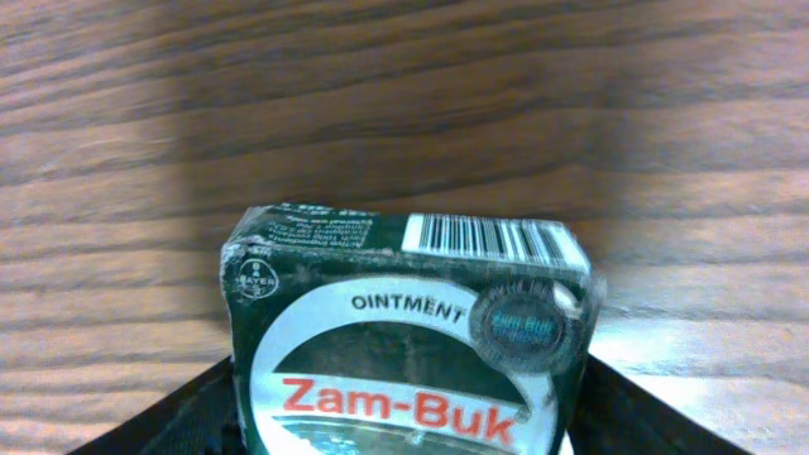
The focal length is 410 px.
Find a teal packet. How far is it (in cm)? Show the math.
Pixel: (413, 316)
Edges: (231, 329), (592, 329)
Size in the image = 592 - 231 = 361 px
True size ~ 6.2 cm
Distance from the camera = focal length * true size / size in the image = 410 * 6.2 / 361 = 7.0 cm
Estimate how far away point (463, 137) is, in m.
0.082
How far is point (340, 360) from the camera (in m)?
0.072
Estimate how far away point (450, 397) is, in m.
0.072
